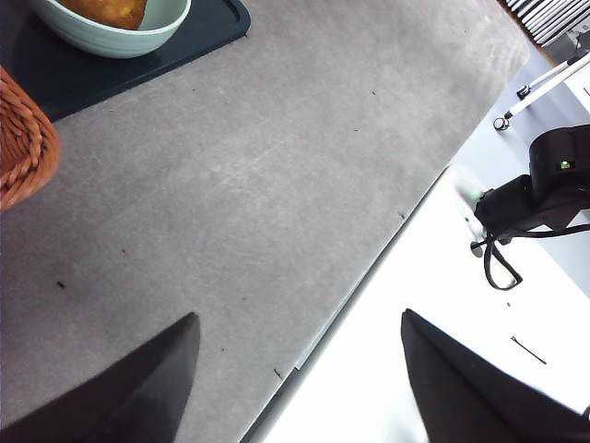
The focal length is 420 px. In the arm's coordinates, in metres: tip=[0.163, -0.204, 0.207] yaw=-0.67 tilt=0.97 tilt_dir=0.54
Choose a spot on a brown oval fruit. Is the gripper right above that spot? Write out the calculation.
Brown oval fruit: at (123, 14)
Going straight down, the gripper lands at: (173, 401)
Offset right in the image ≈ -0.085 m
Offset up in the image ≈ 0.254 m
Image right, in the arm's axes = (cos(yaw), sin(yaw)) = (cos(-0.67), sin(-0.67)) = (0.784, -0.621)
Image up, in the arm's axes = (-sin(yaw), cos(yaw)) = (0.621, 0.784)
Move = offset right × image right + offset up × image up = -0.085 × (0.784, -0.621) + 0.254 × (0.621, 0.784) = (0.091, 0.252) m
Goal = tip + move = (0.163, -0.204) + (0.091, 0.252) = (0.254, 0.048) m
Distance to move = √(0.091² + 0.252²) = 0.268 m
Lined up (within 0.02 m)? 0.268 ≥ 0.02, so no
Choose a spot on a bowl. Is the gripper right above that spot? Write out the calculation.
Bowl: at (99, 39)
Going straight down, the gripper lands at: (173, 401)
Offset right in the image ≈ -0.095 m
Offset up in the image ≈ 0.226 m
Image right, in the arm's axes = (cos(yaw), sin(yaw)) = (cos(-0.67), sin(-0.67)) = (0.784, -0.621)
Image up, in the arm's axes = (-sin(yaw), cos(yaw)) = (0.621, 0.784)
Move = offset right × image right + offset up × image up = -0.095 × (0.784, -0.621) + 0.226 × (0.621, 0.784) = (0.066, 0.236) m
Goal = tip + move = (0.163, -0.204) + (0.066, 0.236) = (0.229, 0.032) m
Distance to move = √(0.066² + 0.236²) = 0.245 m
Lined up (within 0.02 m)? 0.245 ≥ 0.02, so no
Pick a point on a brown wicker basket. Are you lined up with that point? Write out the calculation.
Brown wicker basket: at (29, 142)
Going straight down, the gripper lands at: (173, 401)
Offset right in the image ≈ -0.108 m
Offset up in the image ≈ 0.116 m
Image right, in the arm's axes = (cos(yaw), sin(yaw)) = (cos(-0.67), sin(-0.67)) = (0.784, -0.621)
Image up, in the arm's axes = (-sin(yaw), cos(yaw)) = (0.621, 0.784)
Move = offset right × image right + offset up × image up = -0.108 × (0.784, -0.621) + 0.116 × (0.621, 0.784) = (-0.013, 0.158) m
Goal = tip + move = (0.163, -0.204) + (-0.013, 0.158) = (0.150, -0.046) m
Distance to move = √((-0.013)² + 0.158²) = 0.159 m
Lined up (within 0.02 m)? 0.159 ≥ 0.02, so no
